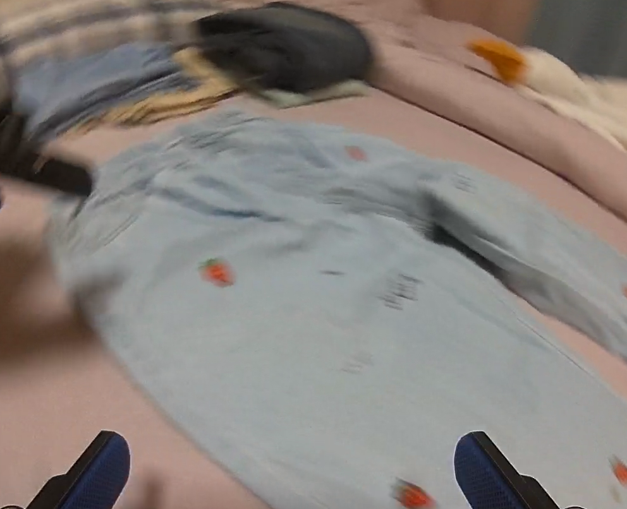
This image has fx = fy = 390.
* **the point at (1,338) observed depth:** 139 mm
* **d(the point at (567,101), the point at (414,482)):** 637 mm
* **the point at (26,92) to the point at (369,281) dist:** 442 mm
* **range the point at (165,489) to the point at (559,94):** 719 mm
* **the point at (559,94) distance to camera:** 518 mm
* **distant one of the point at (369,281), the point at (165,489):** The point at (369,281)
